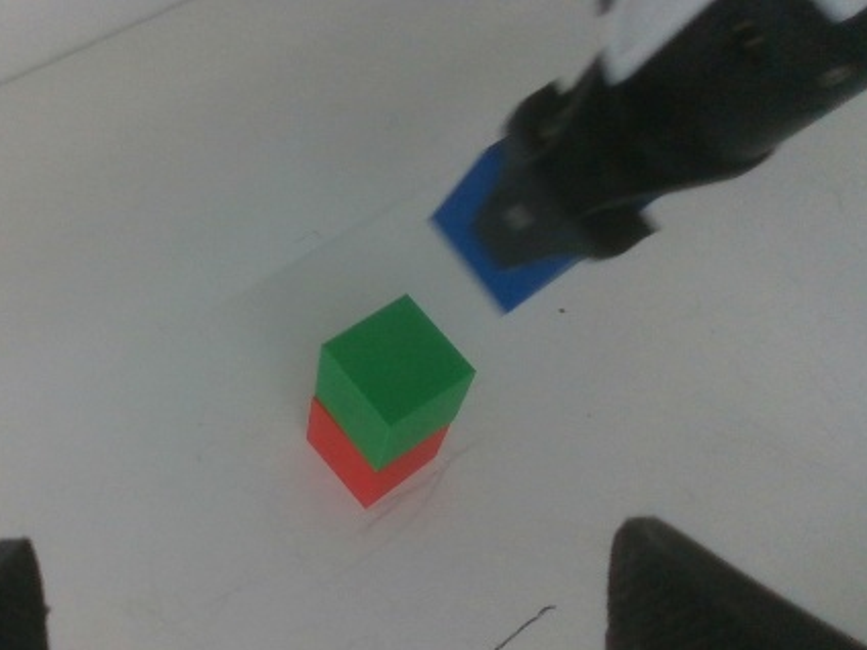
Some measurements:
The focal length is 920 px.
depth of the green cube (inches)	15.4
true width of the green cube (inches)	2.4
